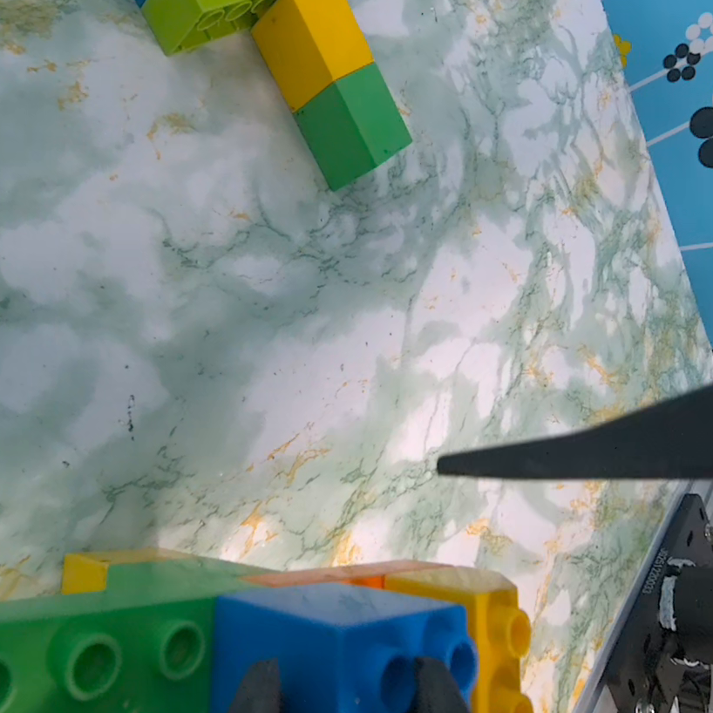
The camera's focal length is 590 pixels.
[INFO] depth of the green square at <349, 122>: 25.7 centimeters
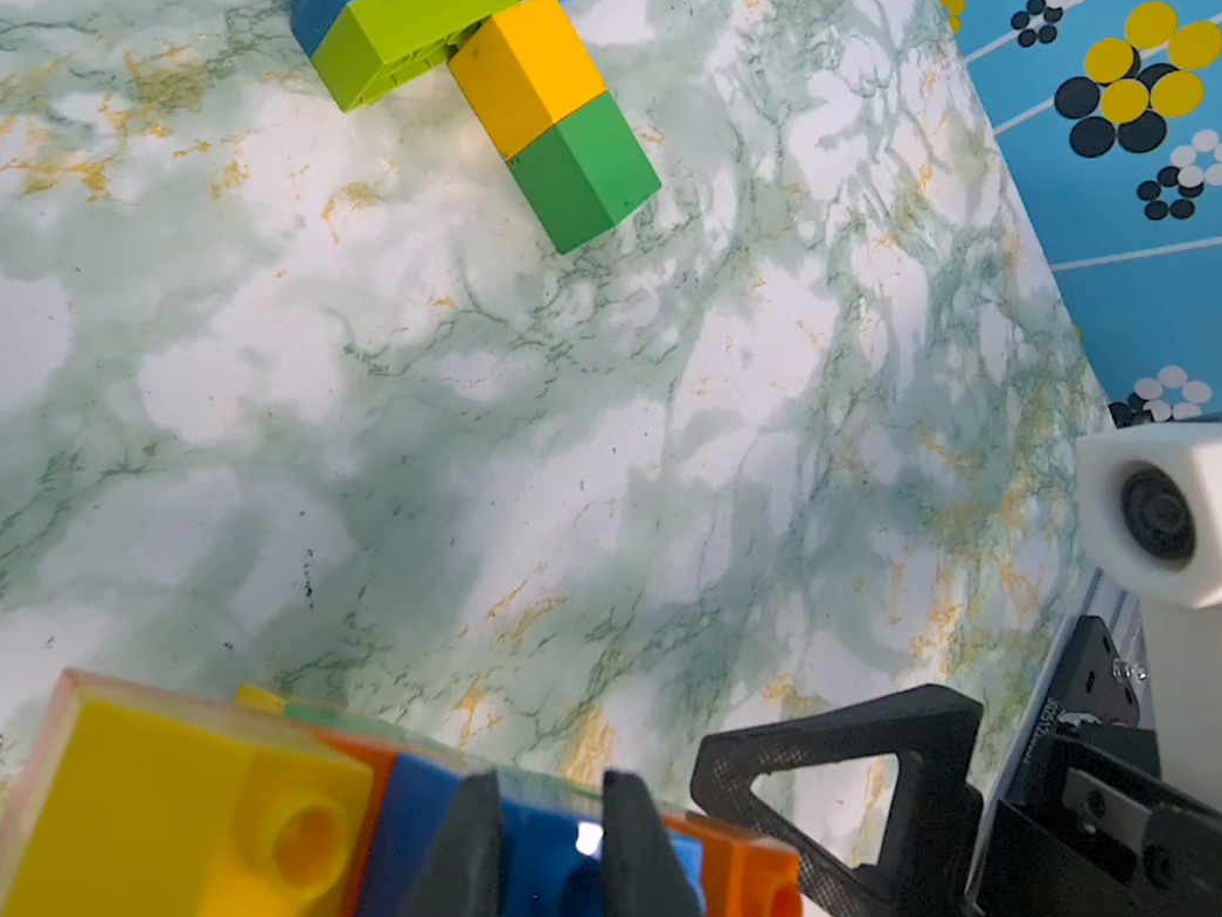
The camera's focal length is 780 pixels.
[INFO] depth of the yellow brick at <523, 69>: 26.0 centimeters
